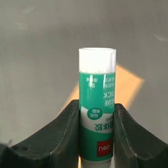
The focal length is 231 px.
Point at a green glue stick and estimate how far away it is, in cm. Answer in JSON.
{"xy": [97, 93], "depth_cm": 11.5}
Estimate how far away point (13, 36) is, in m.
0.466
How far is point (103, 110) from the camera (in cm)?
11.7
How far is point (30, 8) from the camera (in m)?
0.481
